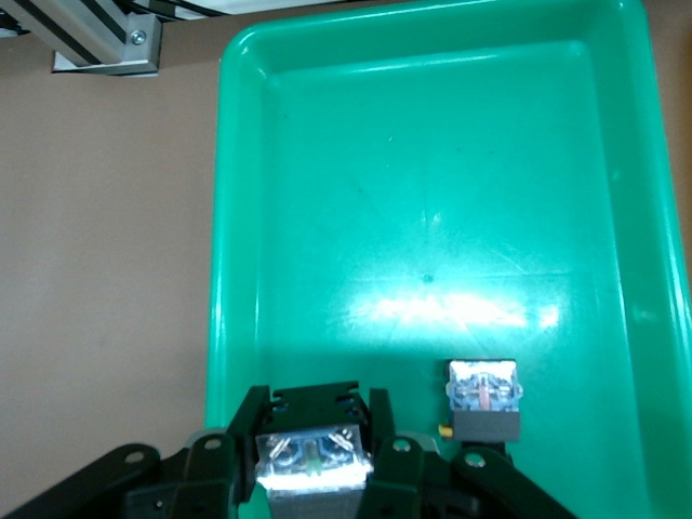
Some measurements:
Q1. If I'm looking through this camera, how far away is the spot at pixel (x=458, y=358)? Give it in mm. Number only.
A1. 237

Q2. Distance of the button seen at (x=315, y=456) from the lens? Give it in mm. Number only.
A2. 124

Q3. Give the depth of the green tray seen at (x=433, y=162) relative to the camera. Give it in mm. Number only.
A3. 259

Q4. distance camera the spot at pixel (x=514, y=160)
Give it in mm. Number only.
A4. 252

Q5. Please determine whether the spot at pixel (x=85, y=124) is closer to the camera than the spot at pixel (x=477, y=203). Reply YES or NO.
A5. NO

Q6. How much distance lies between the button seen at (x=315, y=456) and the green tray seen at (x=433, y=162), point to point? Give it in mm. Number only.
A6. 191

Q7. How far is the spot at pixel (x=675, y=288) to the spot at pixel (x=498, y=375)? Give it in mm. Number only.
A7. 98

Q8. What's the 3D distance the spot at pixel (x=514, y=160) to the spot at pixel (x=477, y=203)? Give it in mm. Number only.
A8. 35

